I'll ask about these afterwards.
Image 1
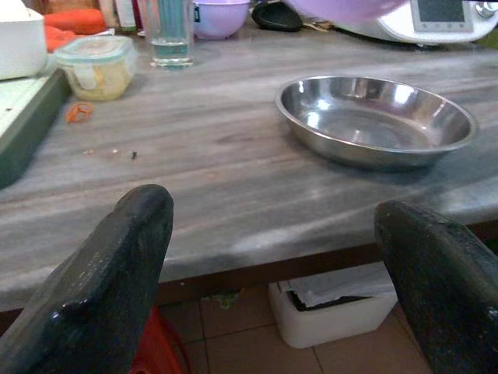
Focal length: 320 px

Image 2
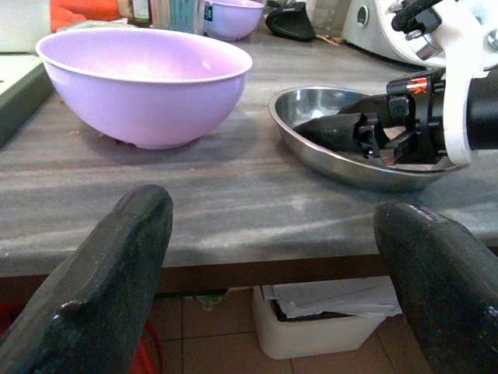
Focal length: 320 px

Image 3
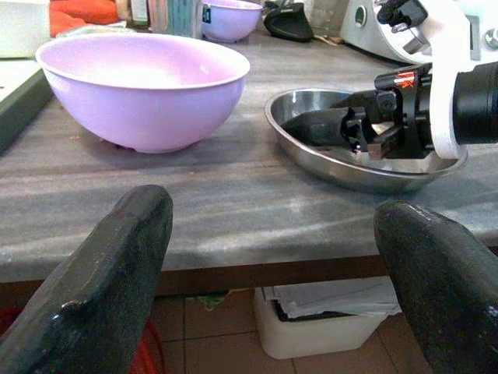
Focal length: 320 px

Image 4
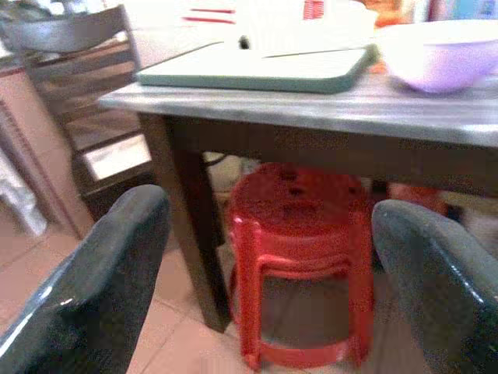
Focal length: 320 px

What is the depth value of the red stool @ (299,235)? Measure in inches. 23.5
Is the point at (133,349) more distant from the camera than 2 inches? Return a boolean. True
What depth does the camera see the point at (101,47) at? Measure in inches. 45.3
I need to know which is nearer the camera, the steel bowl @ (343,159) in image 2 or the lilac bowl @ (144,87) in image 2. lilac bowl
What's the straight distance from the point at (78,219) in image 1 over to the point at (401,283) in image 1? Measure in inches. 6.9
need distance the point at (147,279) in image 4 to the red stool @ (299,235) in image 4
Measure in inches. 21.0
